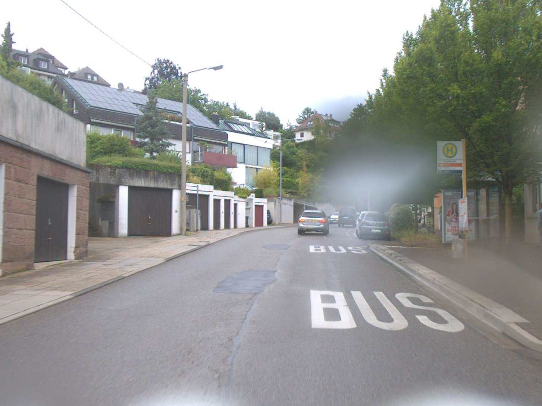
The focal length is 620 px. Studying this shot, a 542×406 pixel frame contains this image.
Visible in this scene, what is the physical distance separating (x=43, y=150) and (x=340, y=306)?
9.58m

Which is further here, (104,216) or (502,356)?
(104,216)

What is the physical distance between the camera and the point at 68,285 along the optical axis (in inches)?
478

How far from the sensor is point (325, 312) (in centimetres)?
950

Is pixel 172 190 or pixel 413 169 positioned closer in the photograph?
pixel 413 169

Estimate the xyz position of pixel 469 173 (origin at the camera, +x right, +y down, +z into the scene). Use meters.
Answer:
(6.24, -0.90, 19.25)

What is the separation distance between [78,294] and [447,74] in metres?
10.9

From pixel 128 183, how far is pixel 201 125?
115 feet

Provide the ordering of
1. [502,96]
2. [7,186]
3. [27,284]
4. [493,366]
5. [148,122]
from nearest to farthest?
[493,366]
[27,284]
[7,186]
[502,96]
[148,122]

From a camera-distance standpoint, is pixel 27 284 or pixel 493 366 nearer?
pixel 493 366

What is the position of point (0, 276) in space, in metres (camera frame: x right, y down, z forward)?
(-5.71, 1.49, 13.58)

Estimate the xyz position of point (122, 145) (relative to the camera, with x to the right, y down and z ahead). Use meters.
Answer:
(-8.32, -3.09, 35.77)

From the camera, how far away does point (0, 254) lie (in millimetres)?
13802

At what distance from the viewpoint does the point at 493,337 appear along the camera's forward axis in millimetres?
7753

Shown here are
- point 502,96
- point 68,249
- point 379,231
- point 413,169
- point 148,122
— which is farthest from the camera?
point 148,122

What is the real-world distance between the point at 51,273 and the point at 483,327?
9651 mm

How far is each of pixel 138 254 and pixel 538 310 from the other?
13.0 meters

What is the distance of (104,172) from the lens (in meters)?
30.0

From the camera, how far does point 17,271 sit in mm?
14458

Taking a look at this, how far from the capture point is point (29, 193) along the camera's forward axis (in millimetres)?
15115

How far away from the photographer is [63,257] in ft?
57.8

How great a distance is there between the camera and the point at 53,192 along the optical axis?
1696 cm

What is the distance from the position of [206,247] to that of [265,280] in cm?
1013
